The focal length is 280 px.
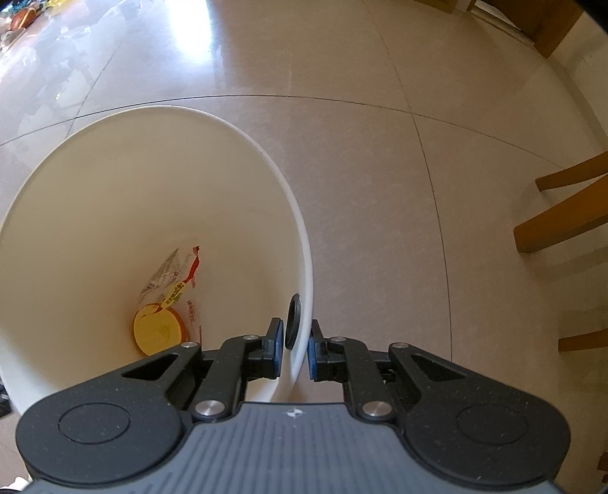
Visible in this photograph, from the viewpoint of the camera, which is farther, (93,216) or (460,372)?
(93,216)

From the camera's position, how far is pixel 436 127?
21.30 inches

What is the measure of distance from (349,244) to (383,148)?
21.6cm

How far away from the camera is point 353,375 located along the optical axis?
2.91 inches

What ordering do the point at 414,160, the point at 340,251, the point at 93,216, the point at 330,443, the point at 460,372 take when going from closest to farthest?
the point at 330,443, the point at 460,372, the point at 93,216, the point at 340,251, the point at 414,160

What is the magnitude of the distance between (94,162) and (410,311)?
1.474ft

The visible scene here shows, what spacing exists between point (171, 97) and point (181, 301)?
0.484 m

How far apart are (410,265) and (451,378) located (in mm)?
402

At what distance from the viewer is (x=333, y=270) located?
0.433m

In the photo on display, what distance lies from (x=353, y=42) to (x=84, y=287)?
0.806 meters

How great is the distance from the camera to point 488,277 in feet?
1.533

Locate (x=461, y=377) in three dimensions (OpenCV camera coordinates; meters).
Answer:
(0.046, 0.033, 0.069)

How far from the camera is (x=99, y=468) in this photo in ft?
0.103

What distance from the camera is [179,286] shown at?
24.6 centimetres

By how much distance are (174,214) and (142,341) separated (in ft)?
0.410

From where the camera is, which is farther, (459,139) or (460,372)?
(459,139)

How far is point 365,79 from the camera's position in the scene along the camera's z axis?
1.809ft

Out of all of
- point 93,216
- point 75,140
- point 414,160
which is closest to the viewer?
point 75,140

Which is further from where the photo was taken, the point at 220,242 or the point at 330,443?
the point at 220,242

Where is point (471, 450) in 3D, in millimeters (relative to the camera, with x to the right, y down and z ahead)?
(33, 37, 40)

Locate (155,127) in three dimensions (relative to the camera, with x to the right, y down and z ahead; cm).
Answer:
(-9.7, -9.0, 15.4)

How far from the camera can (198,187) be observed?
0.193 meters

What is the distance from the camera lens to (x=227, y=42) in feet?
1.777
